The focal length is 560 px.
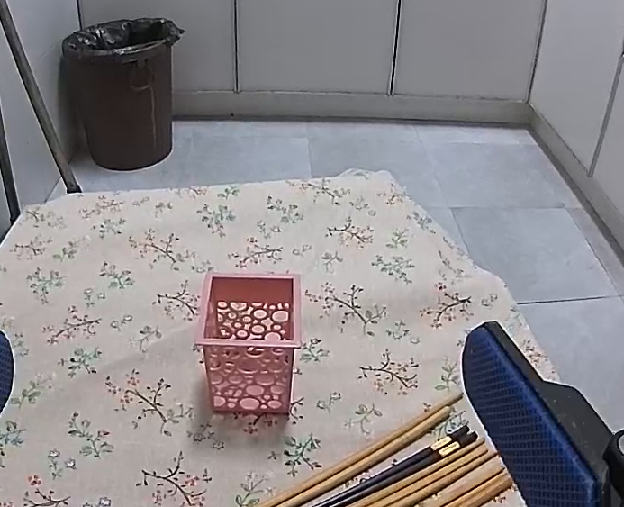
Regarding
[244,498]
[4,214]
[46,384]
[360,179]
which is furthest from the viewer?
[4,214]

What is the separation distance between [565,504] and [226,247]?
1.882 ft

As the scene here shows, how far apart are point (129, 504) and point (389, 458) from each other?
212mm

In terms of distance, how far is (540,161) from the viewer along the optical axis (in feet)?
4.54

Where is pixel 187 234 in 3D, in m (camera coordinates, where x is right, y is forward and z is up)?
(-0.145, 0.638, 0.021)

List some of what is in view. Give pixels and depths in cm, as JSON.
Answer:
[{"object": "chopsticks", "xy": [367, 499], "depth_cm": 40.8}, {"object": "pink holder", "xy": [248, 343], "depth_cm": 40.5}, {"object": "bin", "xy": [120, 94], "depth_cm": 111.1}]

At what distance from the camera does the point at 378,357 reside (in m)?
0.53

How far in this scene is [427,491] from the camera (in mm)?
413

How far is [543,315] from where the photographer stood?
0.95m

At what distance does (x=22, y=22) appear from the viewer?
0.92 metres

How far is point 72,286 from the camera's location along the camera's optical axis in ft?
1.85

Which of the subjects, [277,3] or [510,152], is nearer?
[277,3]

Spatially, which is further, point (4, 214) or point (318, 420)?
point (4, 214)

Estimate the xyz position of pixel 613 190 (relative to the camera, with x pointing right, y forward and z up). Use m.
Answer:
(0.656, 1.068, 0.113)

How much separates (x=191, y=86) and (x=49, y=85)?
395mm

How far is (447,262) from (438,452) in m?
0.26

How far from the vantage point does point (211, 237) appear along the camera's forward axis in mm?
639

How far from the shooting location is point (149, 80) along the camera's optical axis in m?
1.12
